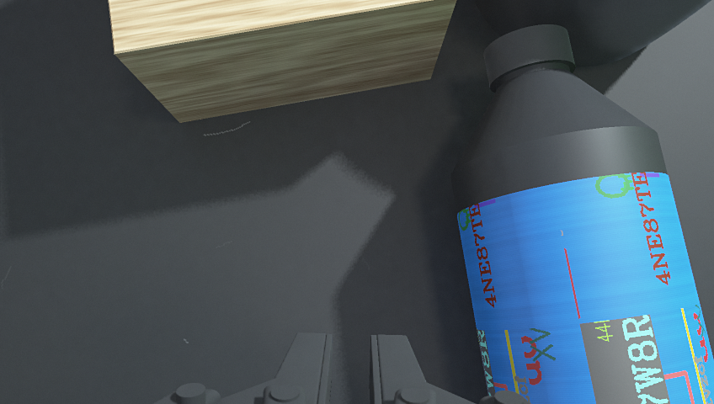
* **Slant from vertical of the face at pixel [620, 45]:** 4°
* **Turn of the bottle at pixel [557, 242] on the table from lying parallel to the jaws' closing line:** 81°
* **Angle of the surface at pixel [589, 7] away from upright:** 1°
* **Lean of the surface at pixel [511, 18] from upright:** 5°
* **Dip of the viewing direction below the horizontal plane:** 79°
